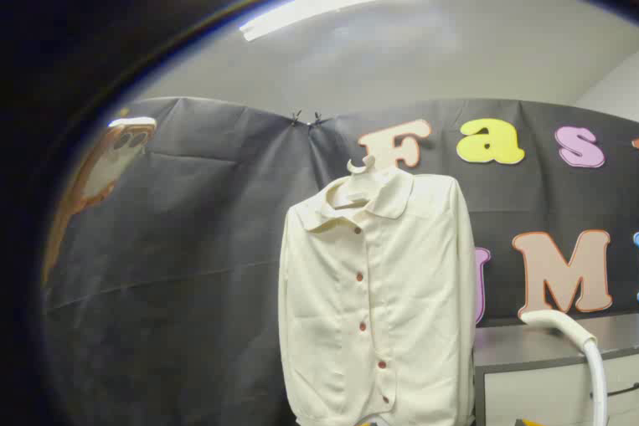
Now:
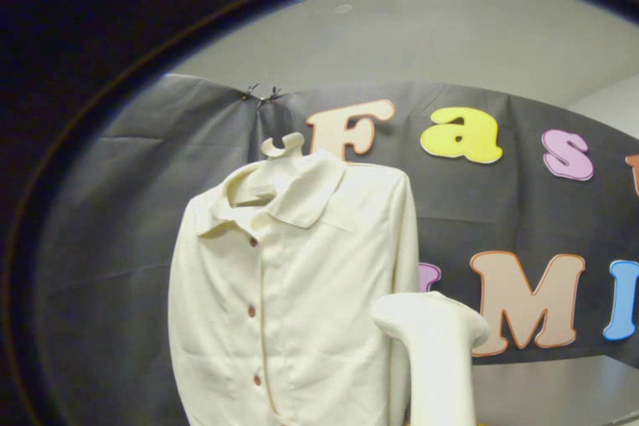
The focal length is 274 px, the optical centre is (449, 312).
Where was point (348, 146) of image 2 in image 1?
[400, 160]
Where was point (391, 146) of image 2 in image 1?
[434, 157]
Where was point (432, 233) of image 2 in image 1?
[479, 223]
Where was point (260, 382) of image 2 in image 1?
[365, 328]
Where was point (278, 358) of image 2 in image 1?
[380, 307]
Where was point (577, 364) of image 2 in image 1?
[614, 320]
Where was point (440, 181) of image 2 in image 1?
[479, 182]
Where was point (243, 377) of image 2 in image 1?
[350, 326]
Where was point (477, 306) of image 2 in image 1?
[523, 278]
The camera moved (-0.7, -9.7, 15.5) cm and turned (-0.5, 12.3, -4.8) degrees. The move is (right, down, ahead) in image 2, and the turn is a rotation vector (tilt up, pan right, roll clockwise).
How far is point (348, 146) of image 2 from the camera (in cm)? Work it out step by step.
In image 1: (400, 160)
Lens distortion: too large to triangulate
Estimated depth ~ 55.7 cm
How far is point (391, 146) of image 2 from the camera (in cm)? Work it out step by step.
In image 1: (434, 157)
Lens distortion: too large to triangulate
Estimated depth ~ 58.3 cm
